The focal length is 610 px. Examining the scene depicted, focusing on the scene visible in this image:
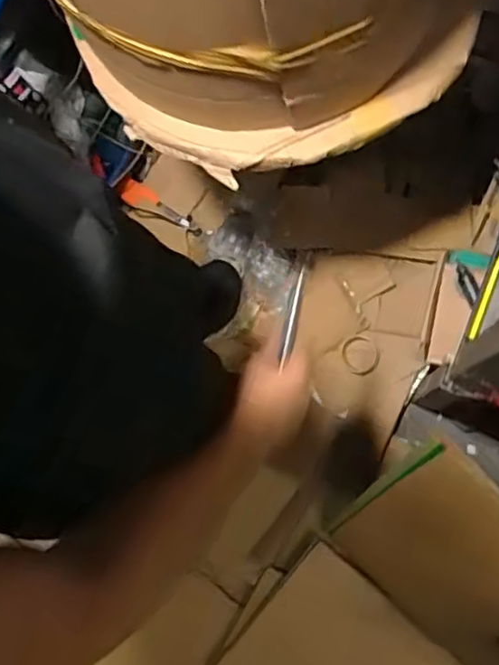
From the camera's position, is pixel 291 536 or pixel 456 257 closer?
pixel 456 257

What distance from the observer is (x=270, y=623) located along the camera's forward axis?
4.545ft

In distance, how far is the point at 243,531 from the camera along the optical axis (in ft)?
4.71

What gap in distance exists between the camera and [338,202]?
4.915ft

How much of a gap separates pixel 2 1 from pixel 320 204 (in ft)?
2.56

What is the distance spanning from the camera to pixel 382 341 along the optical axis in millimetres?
1433

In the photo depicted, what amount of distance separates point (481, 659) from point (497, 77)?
131.6cm

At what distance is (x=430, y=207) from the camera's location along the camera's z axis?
142.9cm

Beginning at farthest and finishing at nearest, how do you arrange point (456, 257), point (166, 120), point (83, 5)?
point (456, 257) > point (166, 120) > point (83, 5)

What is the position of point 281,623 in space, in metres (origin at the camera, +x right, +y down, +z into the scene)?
(0.088, 0.612, 1.375)

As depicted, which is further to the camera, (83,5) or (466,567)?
(466,567)

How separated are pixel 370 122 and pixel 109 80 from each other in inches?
13.33

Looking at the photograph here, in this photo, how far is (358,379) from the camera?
1.43 meters

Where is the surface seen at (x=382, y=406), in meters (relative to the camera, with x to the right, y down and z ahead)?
(0.319, 0.162, 1.387)

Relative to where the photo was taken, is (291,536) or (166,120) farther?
(291,536)

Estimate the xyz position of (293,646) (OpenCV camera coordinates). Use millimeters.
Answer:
(111, 649, 1353)

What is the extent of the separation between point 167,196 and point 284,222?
0.32 m

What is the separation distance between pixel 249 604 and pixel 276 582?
7.6cm

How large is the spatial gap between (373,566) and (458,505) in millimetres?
254

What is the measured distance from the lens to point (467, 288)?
3.352ft

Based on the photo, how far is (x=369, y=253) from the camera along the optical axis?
1.45 m

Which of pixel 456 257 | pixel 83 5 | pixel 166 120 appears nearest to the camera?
pixel 83 5

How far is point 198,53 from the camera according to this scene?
591mm
